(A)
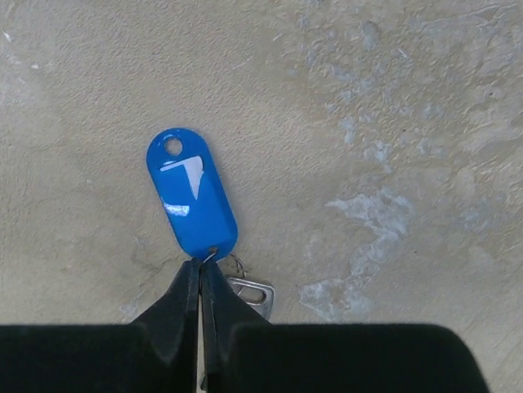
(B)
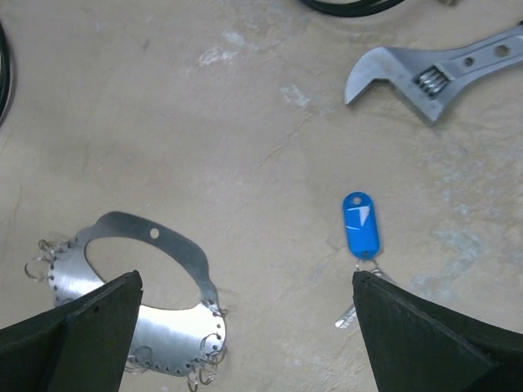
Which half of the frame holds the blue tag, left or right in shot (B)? right
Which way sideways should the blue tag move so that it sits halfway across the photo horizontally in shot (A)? right
